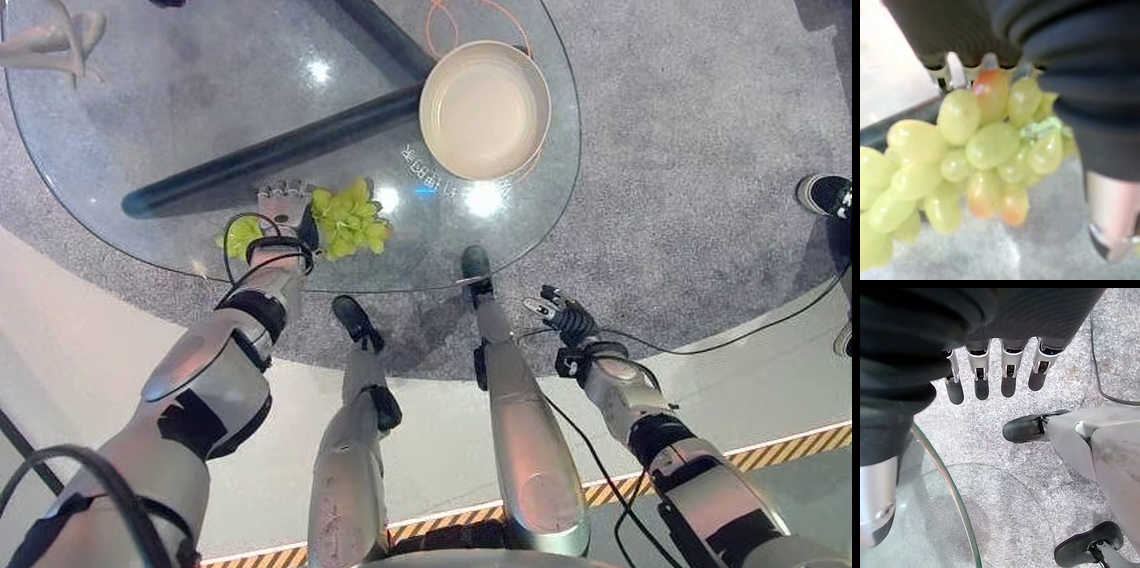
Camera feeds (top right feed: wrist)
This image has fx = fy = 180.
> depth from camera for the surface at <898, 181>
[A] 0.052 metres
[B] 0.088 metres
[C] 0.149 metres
B
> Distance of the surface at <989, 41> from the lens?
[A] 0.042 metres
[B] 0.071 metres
B
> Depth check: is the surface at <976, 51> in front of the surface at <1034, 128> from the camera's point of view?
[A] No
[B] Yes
B
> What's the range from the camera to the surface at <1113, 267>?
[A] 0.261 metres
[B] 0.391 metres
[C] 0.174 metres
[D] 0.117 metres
B
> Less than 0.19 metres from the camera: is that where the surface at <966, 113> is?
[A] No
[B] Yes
B
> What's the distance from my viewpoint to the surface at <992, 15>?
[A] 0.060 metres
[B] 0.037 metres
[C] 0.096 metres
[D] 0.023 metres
A
